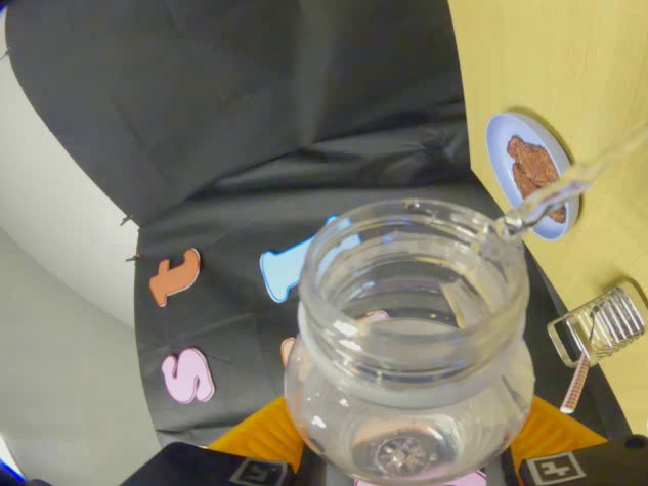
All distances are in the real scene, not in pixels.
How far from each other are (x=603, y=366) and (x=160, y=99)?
4.714 ft

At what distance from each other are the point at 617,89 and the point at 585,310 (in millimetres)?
254

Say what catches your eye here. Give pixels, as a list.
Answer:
- thin clear stream [627, 140]
- clear wide-mouthed bottle [409, 343]

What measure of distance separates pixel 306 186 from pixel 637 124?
0.991m

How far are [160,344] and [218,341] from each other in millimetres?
368

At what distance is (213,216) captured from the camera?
1322mm

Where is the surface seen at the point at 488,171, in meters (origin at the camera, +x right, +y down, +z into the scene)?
(0.325, -0.171, 0.606)

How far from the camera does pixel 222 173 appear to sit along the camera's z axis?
4.411 ft

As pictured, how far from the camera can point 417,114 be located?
1013 mm

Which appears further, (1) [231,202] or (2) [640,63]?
(1) [231,202]

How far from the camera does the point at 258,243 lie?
3.564 feet

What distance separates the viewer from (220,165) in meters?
1.299

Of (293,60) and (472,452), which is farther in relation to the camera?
(293,60)

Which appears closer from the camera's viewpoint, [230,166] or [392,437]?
[392,437]

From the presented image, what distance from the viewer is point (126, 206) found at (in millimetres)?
1464

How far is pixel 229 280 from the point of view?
1.074 m

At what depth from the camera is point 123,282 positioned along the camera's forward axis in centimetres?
176.2

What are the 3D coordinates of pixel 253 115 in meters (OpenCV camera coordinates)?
(-0.273, -0.506, 1.094)
